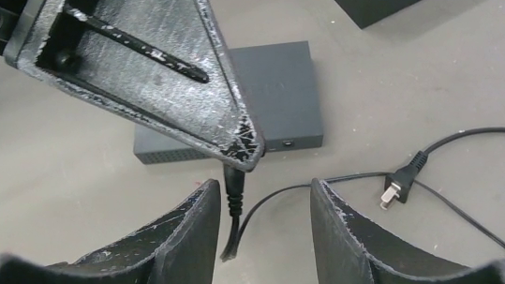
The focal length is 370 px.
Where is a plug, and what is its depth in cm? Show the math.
Position in the image: (398, 183)
Opposite edges: (391, 174), (411, 184)
Span in pixels = sqrt((411 - 391)^2 + (184 - 174)^2) = 22 px
Physical span ≈ 1.8 cm
Distance from the camera = focal length * physical span / span in pixels = 370 * 1.8 / 22 = 30.3 cm
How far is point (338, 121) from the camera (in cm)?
33.3
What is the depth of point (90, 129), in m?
0.343
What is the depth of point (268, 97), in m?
0.318
